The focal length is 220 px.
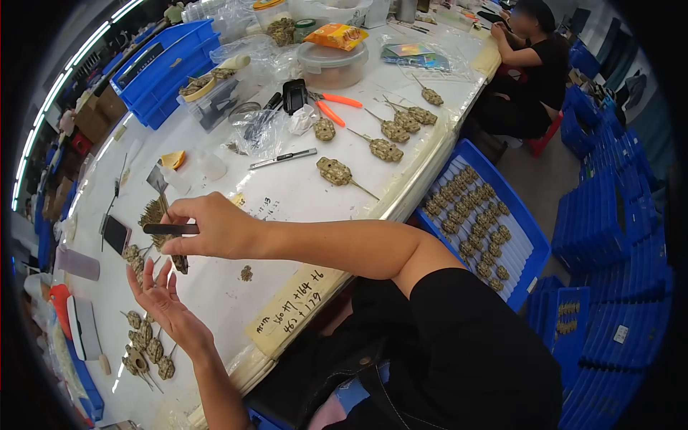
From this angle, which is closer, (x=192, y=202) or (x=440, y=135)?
(x=192, y=202)

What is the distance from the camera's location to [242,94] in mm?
430

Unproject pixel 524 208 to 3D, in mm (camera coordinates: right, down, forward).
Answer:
(645, -24, 609)

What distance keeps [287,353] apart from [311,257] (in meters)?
0.35

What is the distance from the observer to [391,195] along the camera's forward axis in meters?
0.35

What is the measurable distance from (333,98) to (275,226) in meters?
0.35

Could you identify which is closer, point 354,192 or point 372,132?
point 354,192

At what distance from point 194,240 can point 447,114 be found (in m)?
0.52

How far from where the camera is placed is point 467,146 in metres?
0.70

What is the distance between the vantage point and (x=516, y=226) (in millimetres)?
644

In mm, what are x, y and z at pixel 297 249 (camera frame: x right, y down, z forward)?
(-50, 35, 216)

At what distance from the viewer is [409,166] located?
1.222ft

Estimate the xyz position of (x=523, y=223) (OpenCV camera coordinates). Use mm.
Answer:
(661, 29, 628)

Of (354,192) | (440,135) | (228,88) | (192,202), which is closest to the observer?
(192,202)

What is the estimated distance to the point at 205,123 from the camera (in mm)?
406

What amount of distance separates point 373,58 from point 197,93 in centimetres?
46.8

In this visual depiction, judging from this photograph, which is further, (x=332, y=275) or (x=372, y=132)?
(x=372, y=132)

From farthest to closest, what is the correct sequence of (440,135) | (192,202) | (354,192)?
(440,135)
(354,192)
(192,202)

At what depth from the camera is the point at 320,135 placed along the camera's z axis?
0.38m

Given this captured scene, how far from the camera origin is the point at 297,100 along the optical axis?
437mm

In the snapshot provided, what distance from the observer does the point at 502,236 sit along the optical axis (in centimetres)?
61.6

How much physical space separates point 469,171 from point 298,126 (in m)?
0.62

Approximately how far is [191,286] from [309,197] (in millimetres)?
274
